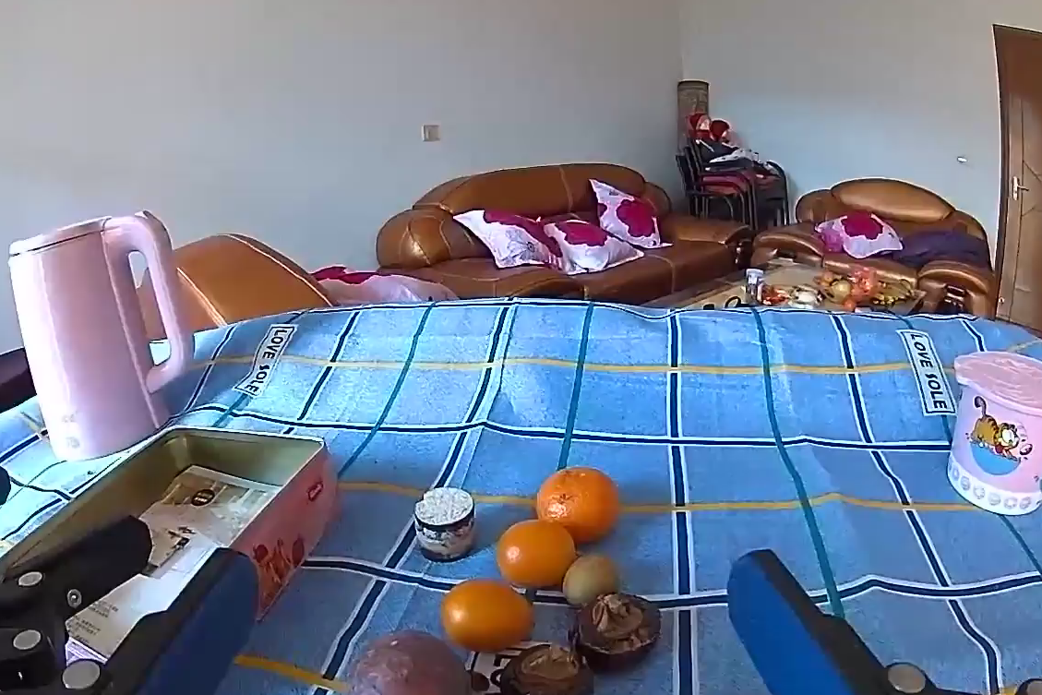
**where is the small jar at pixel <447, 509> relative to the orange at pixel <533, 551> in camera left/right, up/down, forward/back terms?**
Left: 45 millimeters, up: 14 millimeters, forward: 33 millimeters.

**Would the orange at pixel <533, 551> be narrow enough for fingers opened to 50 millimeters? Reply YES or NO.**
YES.

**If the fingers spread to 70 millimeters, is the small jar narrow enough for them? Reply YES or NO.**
YES.

